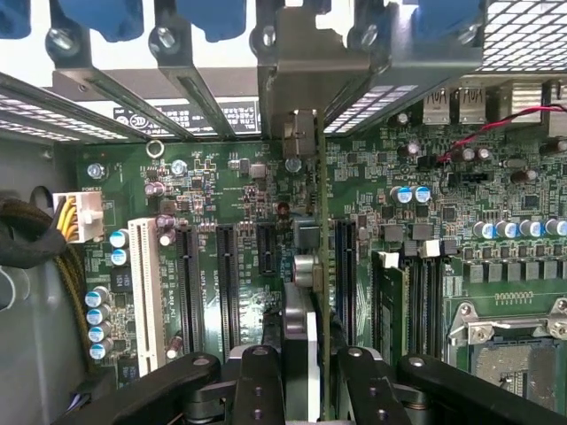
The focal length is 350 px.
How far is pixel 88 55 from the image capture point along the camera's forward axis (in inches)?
2.72

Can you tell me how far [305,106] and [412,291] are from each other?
0.401ft

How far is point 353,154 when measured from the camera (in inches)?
7.05

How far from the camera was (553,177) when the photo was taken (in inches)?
7.34

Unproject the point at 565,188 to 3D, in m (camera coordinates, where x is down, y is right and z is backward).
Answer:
(-0.015, 0.154, -0.187)

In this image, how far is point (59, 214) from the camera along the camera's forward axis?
14.7 cm

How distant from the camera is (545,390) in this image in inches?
7.66

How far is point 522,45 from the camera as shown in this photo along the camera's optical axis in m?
0.11

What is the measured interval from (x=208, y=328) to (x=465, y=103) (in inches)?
6.69

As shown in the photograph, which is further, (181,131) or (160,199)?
(160,199)

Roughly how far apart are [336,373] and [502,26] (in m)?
0.11

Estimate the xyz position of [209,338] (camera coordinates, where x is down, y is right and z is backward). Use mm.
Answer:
(64, -38, -183)

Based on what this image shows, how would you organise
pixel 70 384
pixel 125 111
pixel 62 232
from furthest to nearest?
pixel 70 384, pixel 62 232, pixel 125 111

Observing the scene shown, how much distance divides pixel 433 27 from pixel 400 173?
0.399 ft

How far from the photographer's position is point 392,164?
181 millimetres

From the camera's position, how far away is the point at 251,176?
0.586ft

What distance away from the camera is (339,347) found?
11.4cm

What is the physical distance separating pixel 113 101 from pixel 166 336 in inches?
4.96

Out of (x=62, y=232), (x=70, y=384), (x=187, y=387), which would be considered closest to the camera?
(x=187, y=387)

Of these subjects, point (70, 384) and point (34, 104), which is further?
point (70, 384)

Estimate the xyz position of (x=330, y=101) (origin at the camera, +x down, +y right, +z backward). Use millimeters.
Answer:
(-35, 14, -106)

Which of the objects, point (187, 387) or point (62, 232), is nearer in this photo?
point (187, 387)

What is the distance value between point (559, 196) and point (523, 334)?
79 millimetres
